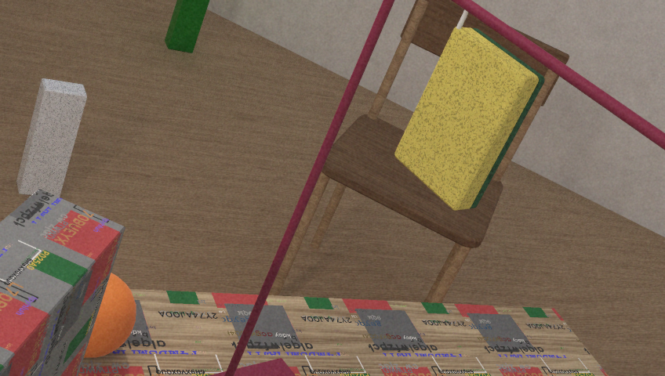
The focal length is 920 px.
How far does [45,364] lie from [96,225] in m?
0.083

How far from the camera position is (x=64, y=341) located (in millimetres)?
505

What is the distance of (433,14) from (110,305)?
174.0 cm

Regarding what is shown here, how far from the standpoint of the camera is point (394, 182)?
2260mm

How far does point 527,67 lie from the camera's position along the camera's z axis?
62.0 cm

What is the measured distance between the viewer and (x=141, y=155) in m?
2.836

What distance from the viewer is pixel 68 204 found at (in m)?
0.527

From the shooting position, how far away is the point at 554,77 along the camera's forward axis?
7.701ft

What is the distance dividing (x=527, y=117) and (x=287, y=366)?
1625mm

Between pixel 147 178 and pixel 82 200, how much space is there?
0.866 feet

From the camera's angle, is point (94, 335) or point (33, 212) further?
point (94, 335)

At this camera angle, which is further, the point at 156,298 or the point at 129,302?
the point at 156,298

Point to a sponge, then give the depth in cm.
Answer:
[467,117], 63.6 cm

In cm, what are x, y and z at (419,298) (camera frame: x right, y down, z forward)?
(25.9, 33.1, 273.3)

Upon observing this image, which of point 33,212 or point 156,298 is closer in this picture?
point 33,212

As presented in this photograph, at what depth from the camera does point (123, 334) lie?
82.7cm

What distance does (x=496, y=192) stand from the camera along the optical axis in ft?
7.990

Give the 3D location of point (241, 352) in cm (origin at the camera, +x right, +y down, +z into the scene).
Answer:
(-8.4, 15.3, 84.7)
